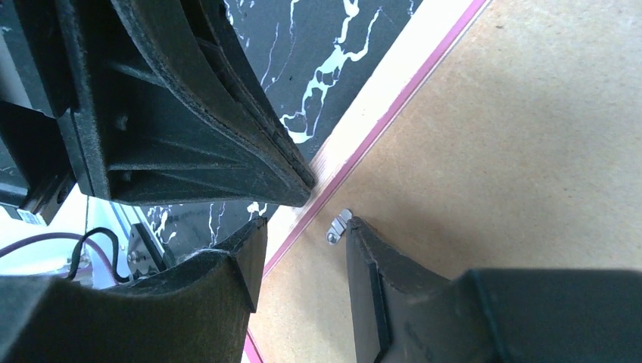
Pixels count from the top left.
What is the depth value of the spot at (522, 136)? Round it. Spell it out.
Ten centimetres.
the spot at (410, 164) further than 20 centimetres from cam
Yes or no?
No.
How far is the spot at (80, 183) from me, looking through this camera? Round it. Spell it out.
Eleven centimetres.
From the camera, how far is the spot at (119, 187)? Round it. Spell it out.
Twelve centimetres.
